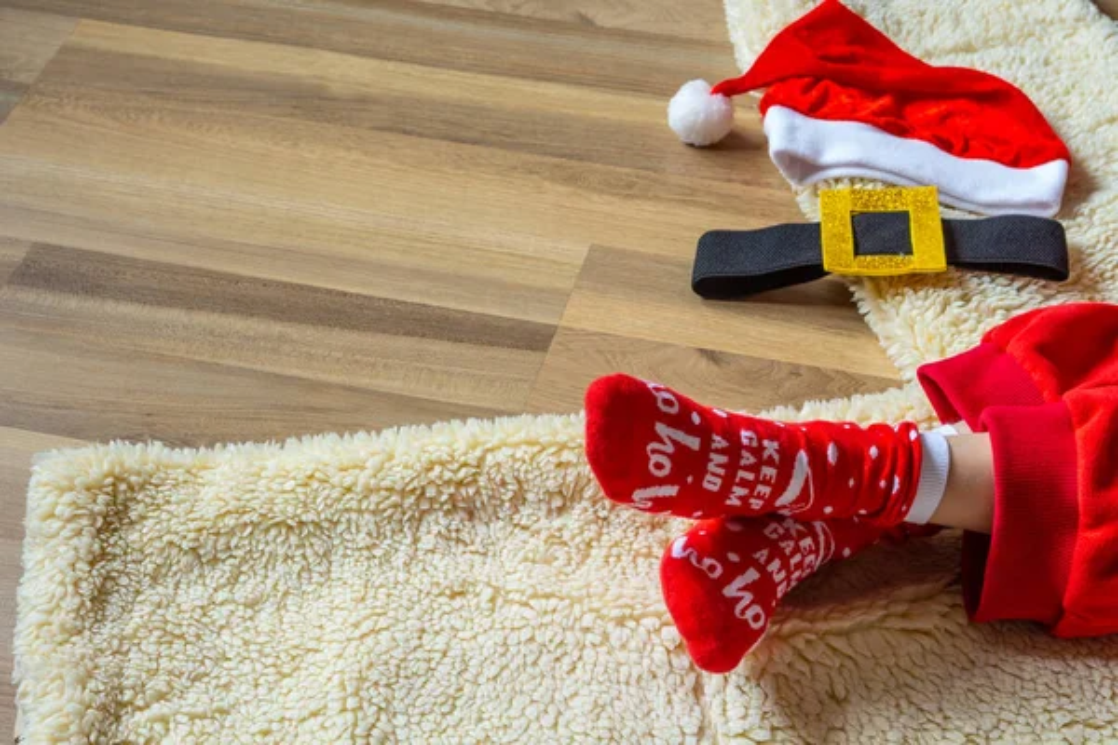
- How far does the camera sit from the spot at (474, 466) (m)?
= 1.17
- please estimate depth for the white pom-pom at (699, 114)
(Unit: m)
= 1.37
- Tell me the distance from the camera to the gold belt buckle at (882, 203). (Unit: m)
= 1.30
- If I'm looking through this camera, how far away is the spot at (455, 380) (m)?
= 1.25
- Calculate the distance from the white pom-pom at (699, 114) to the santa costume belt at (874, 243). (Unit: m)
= 0.18
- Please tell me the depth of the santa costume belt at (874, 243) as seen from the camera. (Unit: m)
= 1.28
